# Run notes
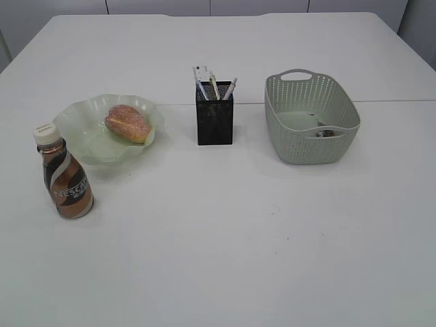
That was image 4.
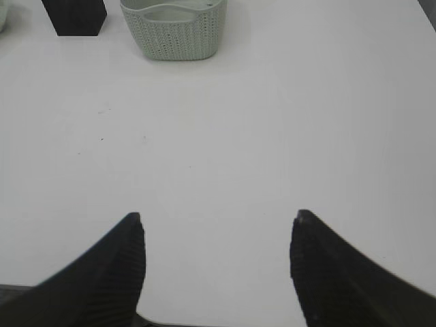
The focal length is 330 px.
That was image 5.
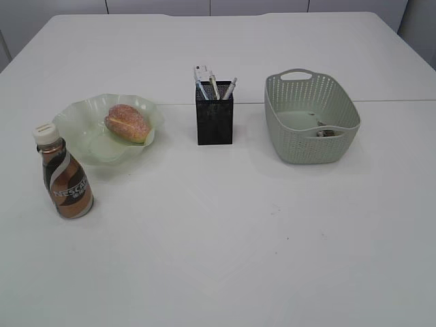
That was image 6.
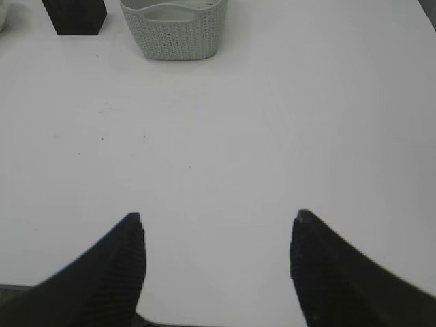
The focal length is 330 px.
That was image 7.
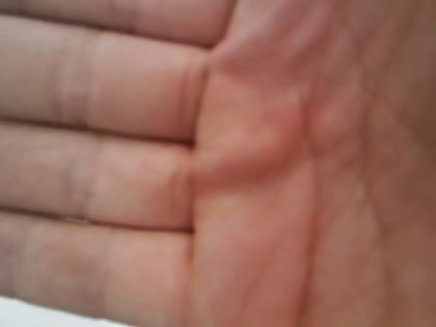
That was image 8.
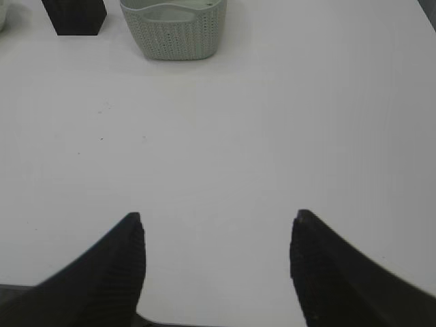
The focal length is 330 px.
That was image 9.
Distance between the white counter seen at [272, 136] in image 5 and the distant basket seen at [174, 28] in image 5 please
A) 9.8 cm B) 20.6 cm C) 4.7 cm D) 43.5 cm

B

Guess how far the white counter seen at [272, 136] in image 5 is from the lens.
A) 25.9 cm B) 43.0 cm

B

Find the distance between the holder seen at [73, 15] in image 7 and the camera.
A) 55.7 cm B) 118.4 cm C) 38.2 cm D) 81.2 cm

A

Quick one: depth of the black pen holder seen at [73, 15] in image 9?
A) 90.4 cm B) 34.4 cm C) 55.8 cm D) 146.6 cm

C

